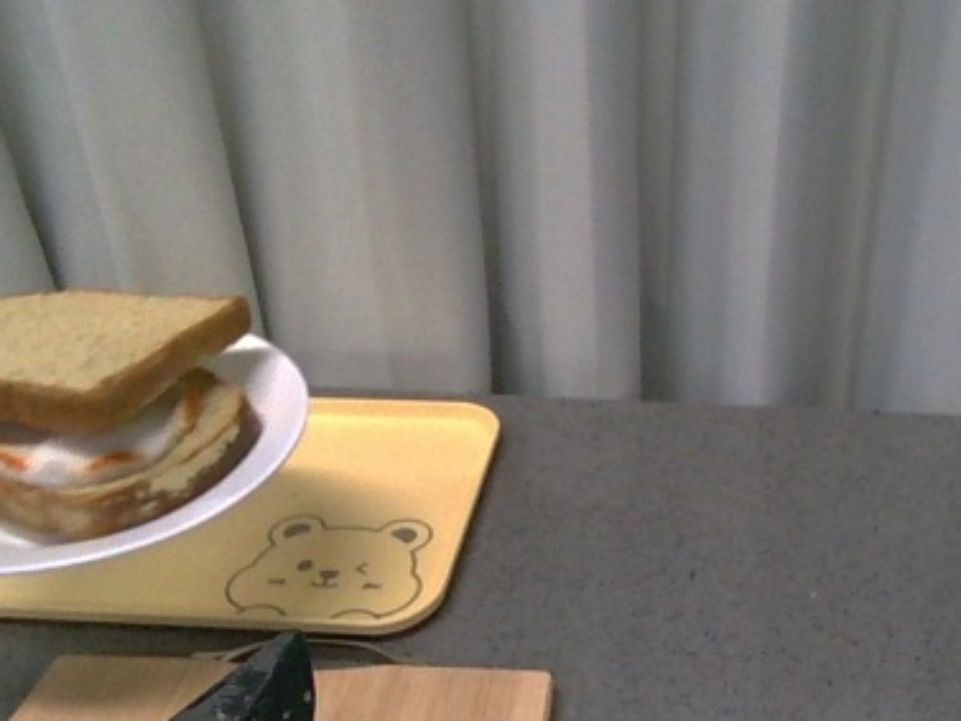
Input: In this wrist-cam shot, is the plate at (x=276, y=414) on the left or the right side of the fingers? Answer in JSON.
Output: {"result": "left"}
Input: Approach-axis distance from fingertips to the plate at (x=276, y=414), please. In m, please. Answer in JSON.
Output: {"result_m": 0.343}
